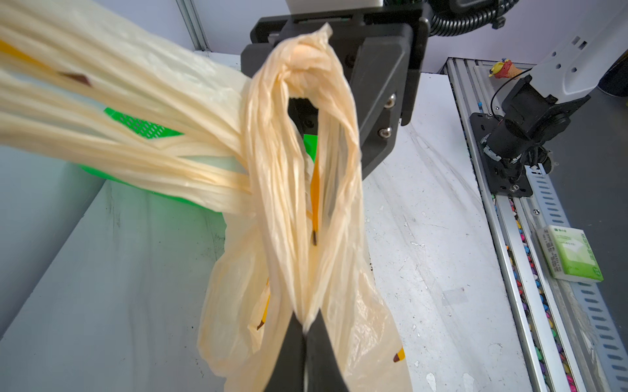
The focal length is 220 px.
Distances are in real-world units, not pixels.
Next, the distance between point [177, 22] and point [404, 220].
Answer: Approximately 726 millimetres.
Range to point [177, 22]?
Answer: Approximately 584 millimetres.
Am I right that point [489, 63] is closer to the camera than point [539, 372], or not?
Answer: Nope.
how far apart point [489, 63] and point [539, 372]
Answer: Approximately 670 millimetres.
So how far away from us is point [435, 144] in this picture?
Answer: Approximately 474 millimetres.
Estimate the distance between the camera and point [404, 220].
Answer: Approximately 389 millimetres.
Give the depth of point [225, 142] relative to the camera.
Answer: Approximately 72 millimetres.
